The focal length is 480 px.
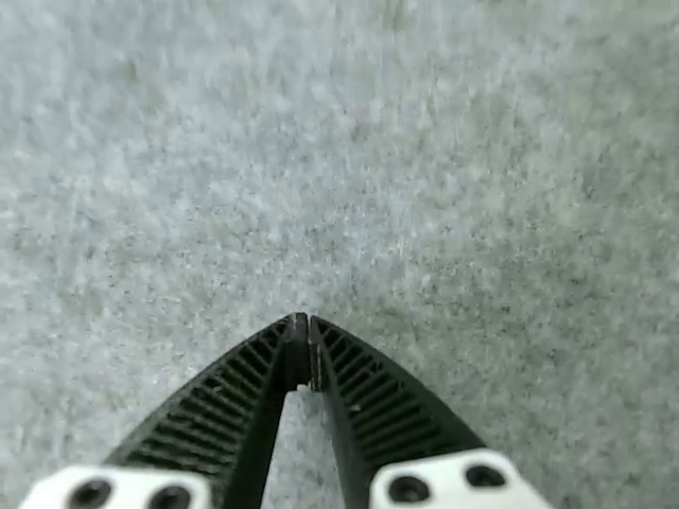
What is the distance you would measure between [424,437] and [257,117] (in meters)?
0.10

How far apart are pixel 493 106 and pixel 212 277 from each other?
8.9 cm

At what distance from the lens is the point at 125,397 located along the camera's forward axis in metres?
0.14

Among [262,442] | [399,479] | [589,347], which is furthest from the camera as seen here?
[589,347]

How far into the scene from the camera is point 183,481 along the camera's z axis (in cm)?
7.2

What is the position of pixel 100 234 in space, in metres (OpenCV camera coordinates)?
(-0.066, -0.004, 0.141)

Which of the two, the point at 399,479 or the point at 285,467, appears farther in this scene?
the point at 285,467

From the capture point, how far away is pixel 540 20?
0.13 m

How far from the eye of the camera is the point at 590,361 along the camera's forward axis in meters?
0.12

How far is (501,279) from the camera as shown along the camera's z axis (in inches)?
4.92

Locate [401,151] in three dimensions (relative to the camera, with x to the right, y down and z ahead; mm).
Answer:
(20, -27, 131)

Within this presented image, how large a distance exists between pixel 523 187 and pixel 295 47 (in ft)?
0.24

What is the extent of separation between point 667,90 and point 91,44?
0.528 feet

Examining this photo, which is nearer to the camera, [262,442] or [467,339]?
[262,442]

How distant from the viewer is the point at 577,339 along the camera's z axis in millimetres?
121

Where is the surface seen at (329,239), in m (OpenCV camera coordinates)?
(0.001, -0.003, 0.132)

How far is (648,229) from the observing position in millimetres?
121

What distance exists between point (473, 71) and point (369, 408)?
0.302ft

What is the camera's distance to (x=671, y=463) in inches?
4.56

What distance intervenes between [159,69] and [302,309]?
0.08 m

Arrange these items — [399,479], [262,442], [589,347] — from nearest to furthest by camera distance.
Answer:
[399,479], [262,442], [589,347]

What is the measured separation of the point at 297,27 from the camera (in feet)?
0.45
